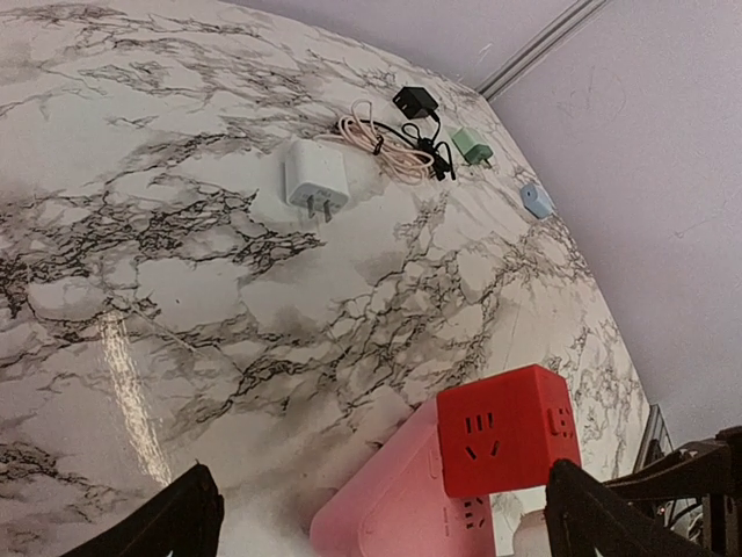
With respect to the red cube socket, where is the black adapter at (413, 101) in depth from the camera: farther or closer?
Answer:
farther
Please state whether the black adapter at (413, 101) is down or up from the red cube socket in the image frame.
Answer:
up
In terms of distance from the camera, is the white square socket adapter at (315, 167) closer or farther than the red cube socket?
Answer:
farther
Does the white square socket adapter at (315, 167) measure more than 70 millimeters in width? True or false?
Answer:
false
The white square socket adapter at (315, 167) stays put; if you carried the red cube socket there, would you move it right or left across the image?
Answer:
left
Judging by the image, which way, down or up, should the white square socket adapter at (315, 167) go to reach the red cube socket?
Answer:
down
